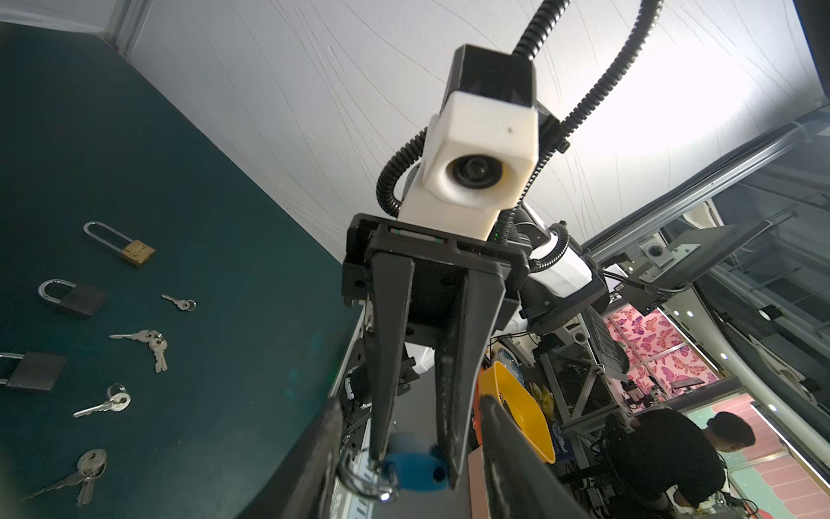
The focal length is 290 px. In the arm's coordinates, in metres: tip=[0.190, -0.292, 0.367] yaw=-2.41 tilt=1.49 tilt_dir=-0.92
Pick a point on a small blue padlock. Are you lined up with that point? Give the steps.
Small blue padlock: pixel (413, 458)
Where the gripper would land if lowered vertically: (370, 438)
Error right in the picture ≈ 0.015 m
Error up in the picture ≈ -0.003 m
Picture right, in the arm's axes = (cos(yaw), sin(yaw)) = (cos(-2.41), sin(-2.41)) = (-0.744, -0.668)
Picture up, in the arm's axes = (-sin(yaw), cos(yaw)) = (0.668, -0.744)
Move = error right × picture right + error up × picture up = 0.015 × (-0.744, -0.668) + (-0.003) × (0.668, -0.744) = (-0.013, -0.008) m
Goal = tip + move = (0.190, -0.292) + (-0.013, -0.008) = (0.177, -0.300) m
Distance to move = √((-0.013)² + (-0.008)²) = 0.015 m
Lined up (within 0.02 m)? 0.015 < 0.02, so yes
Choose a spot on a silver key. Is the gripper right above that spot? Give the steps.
Silver key: pixel (145, 336)
Where the gripper would land if lowered vertically: (370, 438)
Error right in the picture ≈ -0.092 m
Error up in the picture ≈ 0.194 m
Picture right, in the arm's axes = (cos(yaw), sin(yaw)) = (cos(-2.41), sin(-2.41)) = (-0.744, -0.668)
Picture up, in the arm's axes = (-sin(yaw), cos(yaw)) = (0.668, -0.744)
Move = error right × picture right + error up × picture up = -0.092 × (-0.744, -0.668) + 0.194 × (0.668, -0.744) = (0.198, -0.083) m
Goal = tip + move = (0.190, -0.292) + (0.198, -0.083) = (0.388, -0.375) m
Distance to move = √(0.198² + (-0.083)²) = 0.215 m
Lined up (within 0.02 m)? 0.215 ≥ 0.02, so no
